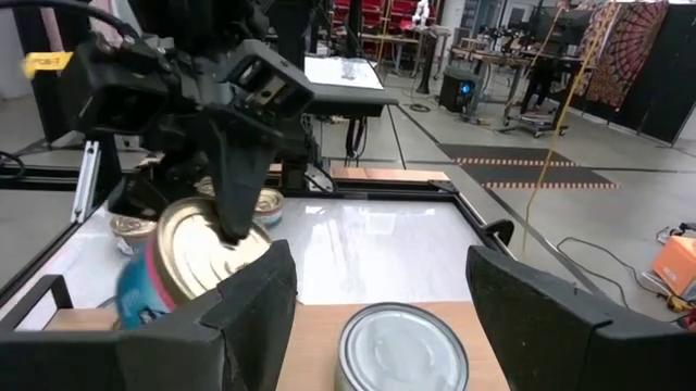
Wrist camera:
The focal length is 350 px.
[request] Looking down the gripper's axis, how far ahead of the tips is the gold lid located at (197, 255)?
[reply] 6.5 cm.
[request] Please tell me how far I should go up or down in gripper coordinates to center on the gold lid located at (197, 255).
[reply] Down: 3.7 cm.
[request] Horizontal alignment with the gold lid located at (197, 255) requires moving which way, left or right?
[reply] Left.
